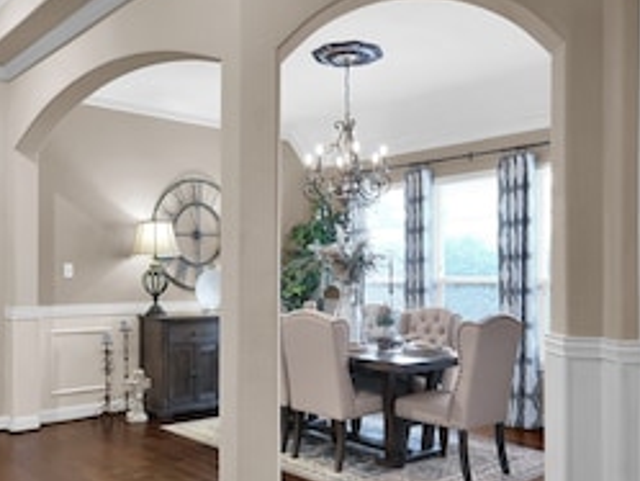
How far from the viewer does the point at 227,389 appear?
2937 millimetres

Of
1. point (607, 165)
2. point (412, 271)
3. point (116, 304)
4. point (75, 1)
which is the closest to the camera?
point (607, 165)

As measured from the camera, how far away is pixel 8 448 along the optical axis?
440cm

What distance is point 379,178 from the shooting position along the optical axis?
539 centimetres

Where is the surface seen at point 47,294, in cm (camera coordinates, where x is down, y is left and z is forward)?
(46, 233, 533)

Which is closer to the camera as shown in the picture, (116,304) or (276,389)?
(276,389)

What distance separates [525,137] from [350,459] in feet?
11.0

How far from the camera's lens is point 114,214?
5881 millimetres

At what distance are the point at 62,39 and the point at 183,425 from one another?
10.1 ft

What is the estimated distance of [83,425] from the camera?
5180 millimetres

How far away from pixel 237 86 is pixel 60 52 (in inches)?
80.0

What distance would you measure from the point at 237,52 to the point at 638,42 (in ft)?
5.27

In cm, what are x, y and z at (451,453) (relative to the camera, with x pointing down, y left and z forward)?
(147, -85, 462)

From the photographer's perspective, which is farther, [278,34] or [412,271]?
[412,271]

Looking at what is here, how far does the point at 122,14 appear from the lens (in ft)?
12.2

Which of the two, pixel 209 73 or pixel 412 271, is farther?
pixel 412 271

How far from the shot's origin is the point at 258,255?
115 inches

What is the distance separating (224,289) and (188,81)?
3315 mm

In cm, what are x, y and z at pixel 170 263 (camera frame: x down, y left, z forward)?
(23, 148, 628)

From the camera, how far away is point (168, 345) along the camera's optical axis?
5.53 meters

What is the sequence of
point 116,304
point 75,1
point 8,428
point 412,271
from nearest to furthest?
point 75,1 < point 8,428 < point 116,304 < point 412,271

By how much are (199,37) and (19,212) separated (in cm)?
260

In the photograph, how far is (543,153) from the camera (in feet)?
19.9
